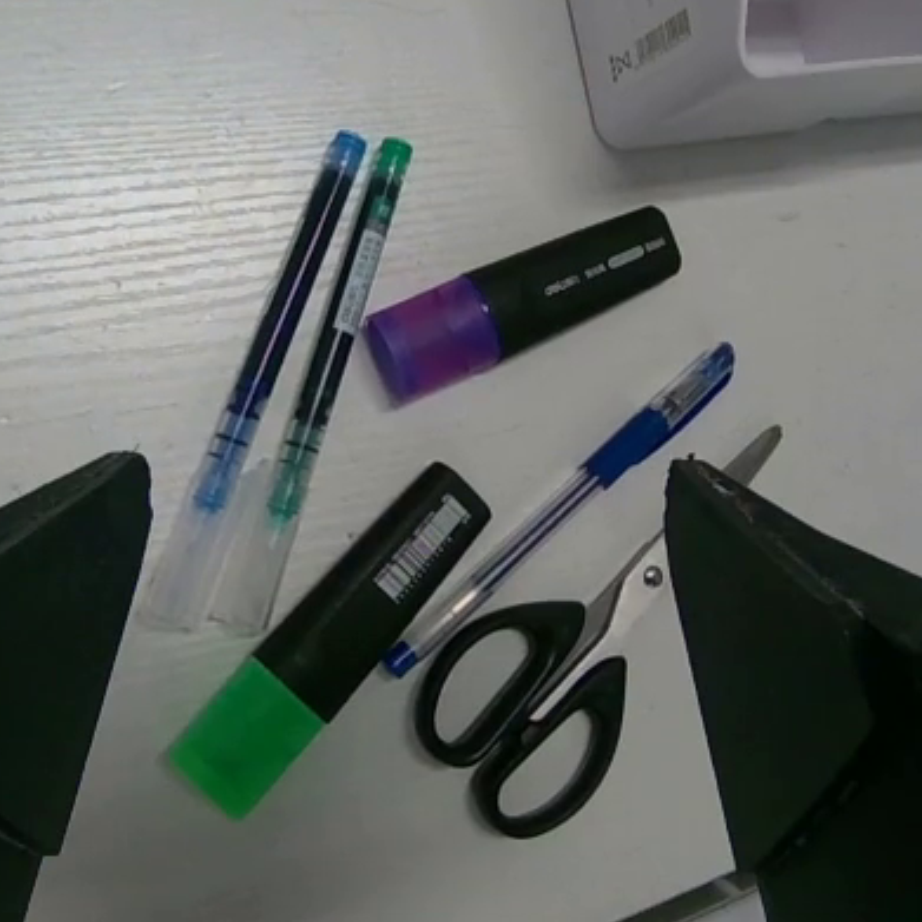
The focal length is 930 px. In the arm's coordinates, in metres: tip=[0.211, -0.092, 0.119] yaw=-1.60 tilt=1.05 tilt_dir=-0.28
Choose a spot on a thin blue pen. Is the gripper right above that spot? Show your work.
Thin blue pen: at (178, 595)
Going straight down, the gripper lands at: (260, 479)
Error right in the picture ≈ -0.020 m
Error up in the picture ≈ -0.030 m
Picture right, in the arm's axes = (cos(yaw), sin(yaw)) = (cos(-1.60), sin(-1.60)) = (-0.029, -1.000)
Picture up, in the arm's axes = (-sin(yaw), cos(yaw)) = (1.000, -0.029)
Move = error right * picture right + error up * picture up = -0.020 * (-0.029, -1.000) + (-0.030) * (1.000, -0.029) = (-0.029, 0.021) m
Goal = tip + move = (0.211, -0.092) + (-0.029, 0.021) = (0.182, -0.071) m
Distance to move = sqrt((-0.029)^2 + 0.021^2) = 0.036 m
Lined up (within 0.02 m)? 0.036 >= 0.02, so no
